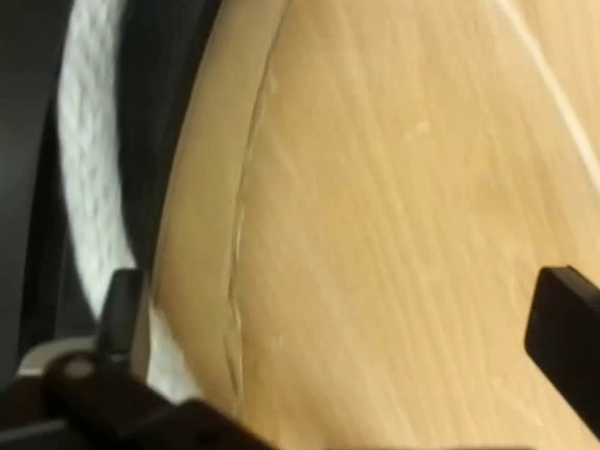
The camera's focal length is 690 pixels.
### Measured from the camera, is the spot at pixel (105,40) farther than the spot at pixel (340,72)? Return a boolean.
false

### Which sits closer to the camera, the spot at pixel (445,170) or the spot at pixel (135,357), in this frame?
The spot at pixel (135,357) is the nearer one.

### Is the spot at pixel (361,261) less than 49 centimetres out from the lens? Return a boolean.
true

### Is the spot at pixel (464,104) more than 16 centimetres from where the picture was taken? Return a boolean.
true

### What's the distance from my viewpoint to the spot at pixel (269,136)?
Looks like 31 centimetres.

